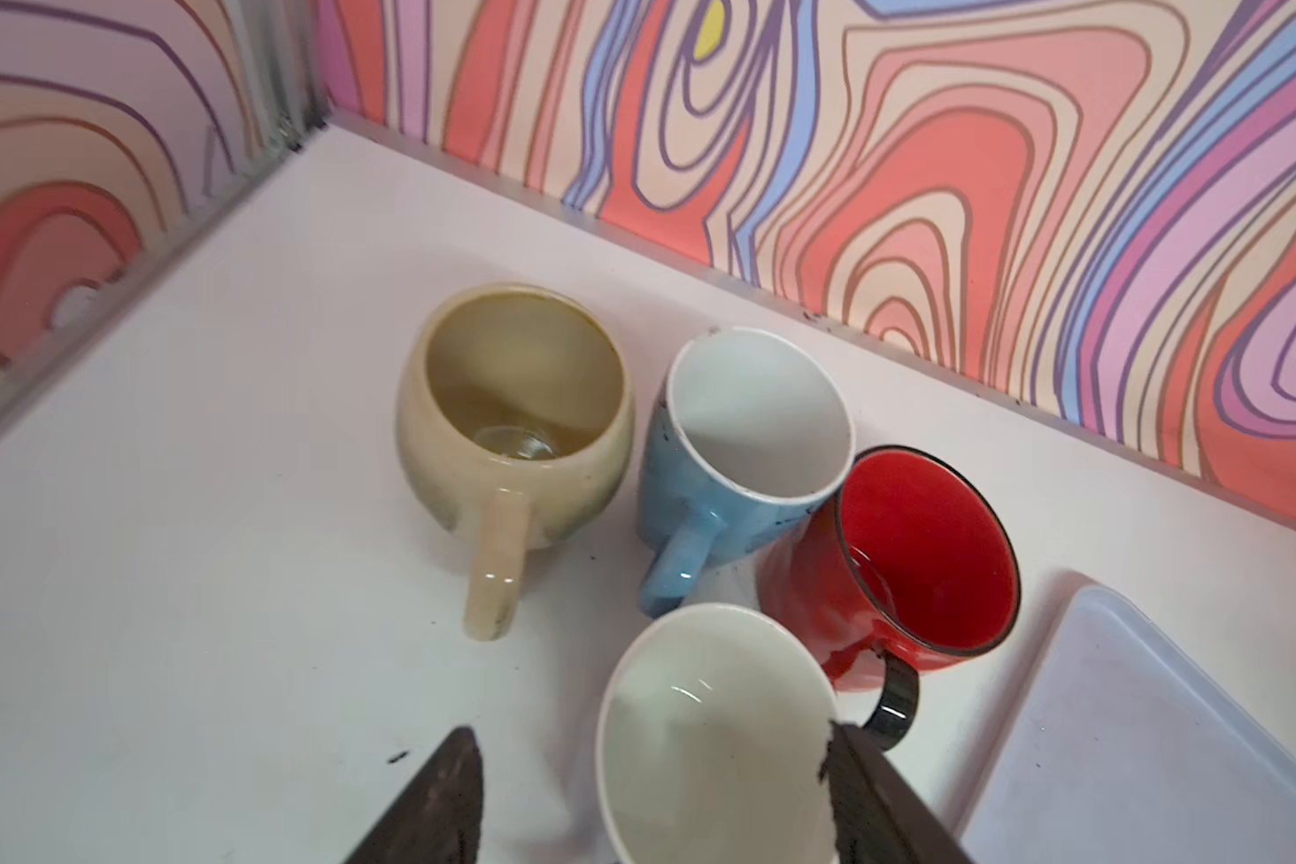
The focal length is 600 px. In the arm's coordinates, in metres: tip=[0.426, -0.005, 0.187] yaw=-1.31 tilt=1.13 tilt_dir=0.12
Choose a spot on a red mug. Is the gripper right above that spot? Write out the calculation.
Red mug: pixel (894, 576)
Spot straight below the gripper: (515, 846)
Gap right in the image ≈ 0.181 m
Gap up in the image ≈ 0.113 m
Image right, in the arm's axes = (cos(yaw), sin(yaw)) = (cos(-1.31), sin(-1.31)) = (0.258, -0.966)
Image up, in the arm's axes = (-sin(yaw), cos(yaw)) = (0.966, 0.258)
Move = gap right × image right + gap up × image up = 0.181 × (0.258, -0.966) + 0.113 × (0.966, 0.258) = (0.156, -0.146) m
Goal = tip + move = (0.426, -0.005) + (0.156, -0.146) = (0.582, -0.151) m
Length of the move = √(0.156² + (-0.146)²) = 0.214 m
Lined up (within 0.02 m)? 0.214 ≥ 0.02, so no
